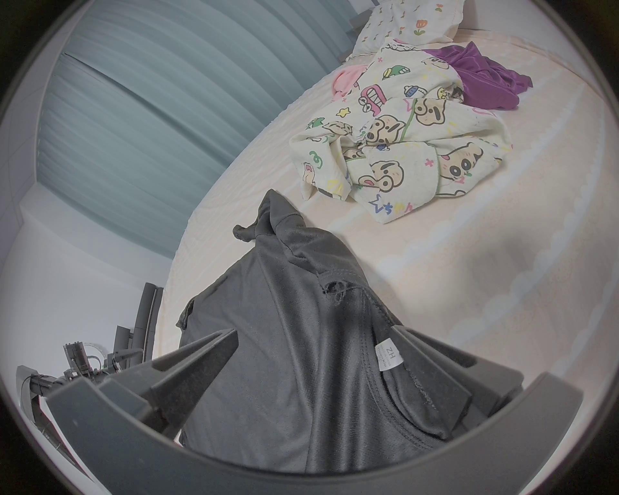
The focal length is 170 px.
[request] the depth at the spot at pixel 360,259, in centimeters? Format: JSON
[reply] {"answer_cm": 16.1}
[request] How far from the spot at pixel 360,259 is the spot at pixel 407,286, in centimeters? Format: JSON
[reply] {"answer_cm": 5.2}
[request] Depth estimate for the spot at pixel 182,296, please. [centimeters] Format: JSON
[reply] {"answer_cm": 50.7}
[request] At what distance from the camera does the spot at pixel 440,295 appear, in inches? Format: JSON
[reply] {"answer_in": 4.1}
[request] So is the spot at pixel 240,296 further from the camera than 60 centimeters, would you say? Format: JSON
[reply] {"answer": false}
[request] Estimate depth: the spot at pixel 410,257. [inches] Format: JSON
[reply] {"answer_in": 5.2}
